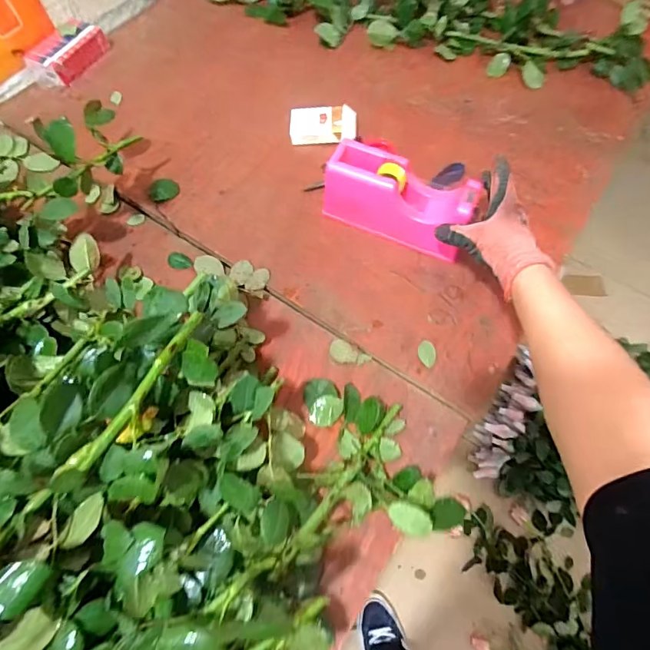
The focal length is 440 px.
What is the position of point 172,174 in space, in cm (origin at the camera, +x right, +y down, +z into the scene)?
(-23.6, -23.3, 68.1)

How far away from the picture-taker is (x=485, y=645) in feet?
3.638

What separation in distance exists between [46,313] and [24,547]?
263 millimetres

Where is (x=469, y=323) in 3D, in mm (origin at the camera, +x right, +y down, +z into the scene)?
(186, -1, 568)

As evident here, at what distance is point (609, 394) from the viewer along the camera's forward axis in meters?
0.307

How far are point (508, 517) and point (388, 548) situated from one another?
963 mm

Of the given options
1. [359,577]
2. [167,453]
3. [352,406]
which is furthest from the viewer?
[352,406]

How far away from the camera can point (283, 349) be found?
1.845ft

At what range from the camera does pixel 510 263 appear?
1.457 ft

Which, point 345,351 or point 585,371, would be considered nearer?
point 585,371

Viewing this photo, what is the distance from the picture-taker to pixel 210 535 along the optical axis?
0.397 meters

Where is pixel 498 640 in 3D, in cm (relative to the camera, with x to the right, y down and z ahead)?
(43.5, 79.2, 110.5)

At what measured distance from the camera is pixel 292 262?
2.007 feet

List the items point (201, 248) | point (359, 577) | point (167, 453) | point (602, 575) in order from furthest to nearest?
point (201, 248)
point (359, 577)
point (167, 453)
point (602, 575)

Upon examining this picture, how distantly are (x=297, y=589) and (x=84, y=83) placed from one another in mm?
866

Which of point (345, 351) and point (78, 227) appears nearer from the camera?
point (345, 351)

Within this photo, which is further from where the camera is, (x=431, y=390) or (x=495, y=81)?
(x=495, y=81)

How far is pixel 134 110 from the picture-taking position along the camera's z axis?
75.8 cm

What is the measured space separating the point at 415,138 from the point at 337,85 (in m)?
0.181

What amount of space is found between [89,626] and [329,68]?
0.858 meters

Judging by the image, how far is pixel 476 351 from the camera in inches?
21.80

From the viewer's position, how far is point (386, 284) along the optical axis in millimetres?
597

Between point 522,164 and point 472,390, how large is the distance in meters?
0.407
